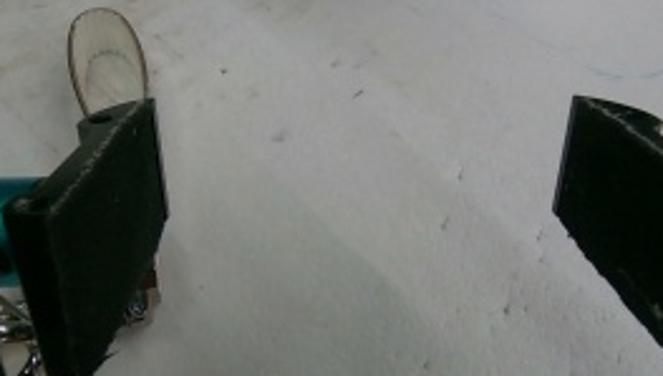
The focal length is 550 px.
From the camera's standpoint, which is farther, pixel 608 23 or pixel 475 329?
pixel 608 23

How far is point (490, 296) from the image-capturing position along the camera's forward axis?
14.7cm

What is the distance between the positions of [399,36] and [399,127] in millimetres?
43

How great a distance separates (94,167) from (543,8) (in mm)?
198

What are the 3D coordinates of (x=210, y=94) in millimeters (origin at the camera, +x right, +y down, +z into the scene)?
(-38, -29, 169)

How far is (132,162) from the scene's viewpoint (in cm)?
9.5

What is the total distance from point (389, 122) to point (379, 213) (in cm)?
3.4

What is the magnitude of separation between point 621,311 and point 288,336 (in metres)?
0.09

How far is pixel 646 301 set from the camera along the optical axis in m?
0.09

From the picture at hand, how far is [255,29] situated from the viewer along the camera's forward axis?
0.19 metres

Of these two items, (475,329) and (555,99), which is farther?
(555,99)

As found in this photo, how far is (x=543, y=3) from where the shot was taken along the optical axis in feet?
0.73

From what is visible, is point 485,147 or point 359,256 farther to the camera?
point 485,147

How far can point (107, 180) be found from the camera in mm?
85

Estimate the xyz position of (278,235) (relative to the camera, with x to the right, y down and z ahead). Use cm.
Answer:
(-1.4, 1.3, 14.6)

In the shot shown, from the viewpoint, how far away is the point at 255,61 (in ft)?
0.59

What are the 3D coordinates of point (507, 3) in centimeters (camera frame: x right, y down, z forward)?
(7.1, -7.4, 21.9)

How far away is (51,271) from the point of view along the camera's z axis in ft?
0.23

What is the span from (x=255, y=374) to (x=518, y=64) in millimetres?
142

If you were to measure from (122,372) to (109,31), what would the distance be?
0.335 feet

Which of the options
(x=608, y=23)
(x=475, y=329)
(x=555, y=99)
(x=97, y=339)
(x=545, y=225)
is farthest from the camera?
(x=608, y=23)

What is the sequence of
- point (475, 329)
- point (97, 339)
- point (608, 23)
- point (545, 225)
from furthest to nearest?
point (608, 23)
point (545, 225)
point (475, 329)
point (97, 339)

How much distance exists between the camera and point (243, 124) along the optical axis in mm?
165
